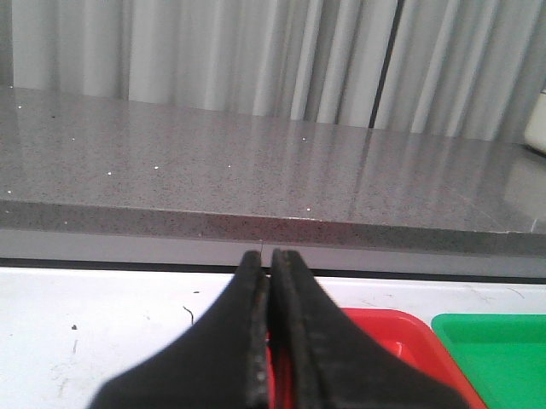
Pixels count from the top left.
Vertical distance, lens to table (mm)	342
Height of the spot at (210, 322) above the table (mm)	287
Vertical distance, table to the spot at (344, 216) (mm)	93
